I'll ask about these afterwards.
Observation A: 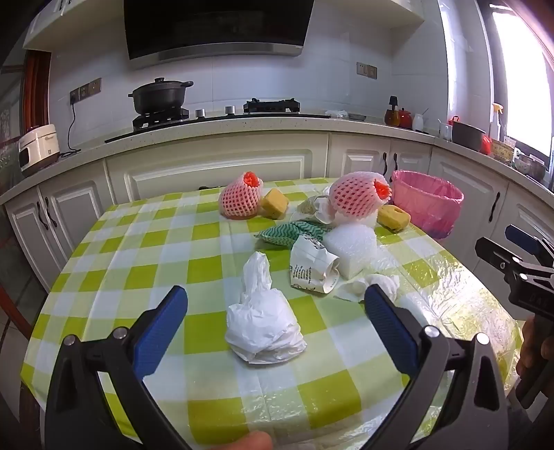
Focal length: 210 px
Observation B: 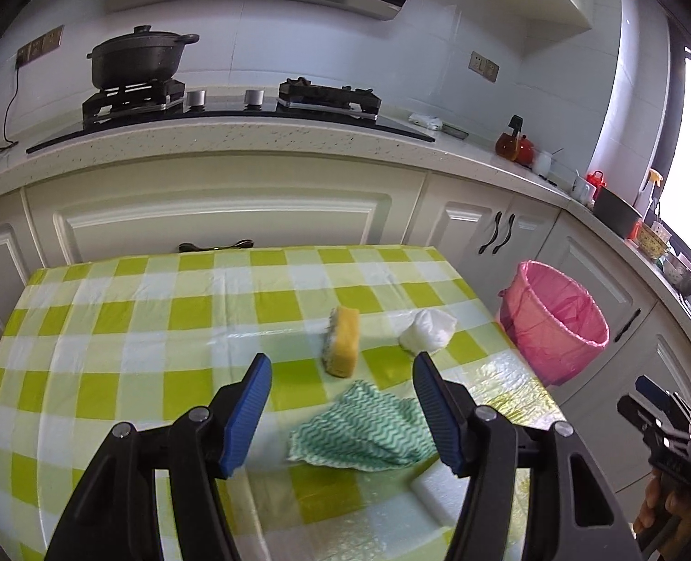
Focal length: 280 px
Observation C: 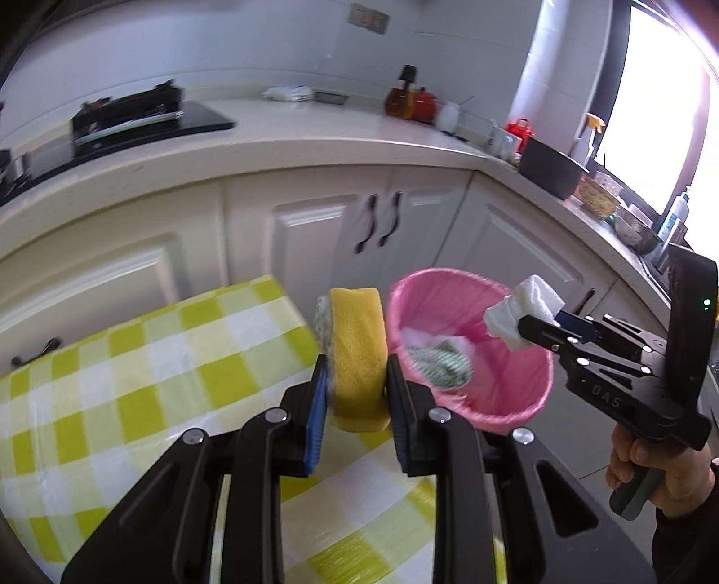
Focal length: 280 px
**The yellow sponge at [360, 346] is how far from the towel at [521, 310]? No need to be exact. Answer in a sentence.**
The yellow sponge at [360, 346] lies at a distance from the towel at [521, 310] of about 14 cm.

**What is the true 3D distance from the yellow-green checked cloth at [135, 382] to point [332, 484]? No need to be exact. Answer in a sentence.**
Between the yellow-green checked cloth at [135, 382] and point [332, 484], the distance is 24 cm.

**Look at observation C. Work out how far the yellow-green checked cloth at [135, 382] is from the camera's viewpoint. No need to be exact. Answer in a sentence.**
Seen from the camera, the yellow-green checked cloth at [135, 382] lies at a depth of 23 cm.

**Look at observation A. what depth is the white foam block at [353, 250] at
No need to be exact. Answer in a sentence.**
From the lens, the white foam block at [353, 250] is about 28 cm away.

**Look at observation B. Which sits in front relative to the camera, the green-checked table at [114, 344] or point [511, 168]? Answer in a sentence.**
Comparing the green-checked table at [114, 344] and point [511, 168], the smaller distance from the camera belongs to the green-checked table at [114, 344].

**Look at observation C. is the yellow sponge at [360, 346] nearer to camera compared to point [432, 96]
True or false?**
true

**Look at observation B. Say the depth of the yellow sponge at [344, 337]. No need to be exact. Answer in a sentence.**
Seen from the camera, the yellow sponge at [344, 337] lies at a depth of 28 cm.

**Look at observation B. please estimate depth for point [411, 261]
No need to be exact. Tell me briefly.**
Point [411, 261] lies at roughly 51 cm from the camera.

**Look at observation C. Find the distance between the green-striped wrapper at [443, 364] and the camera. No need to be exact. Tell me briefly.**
The green-striped wrapper at [443, 364] sits 32 cm from the camera.

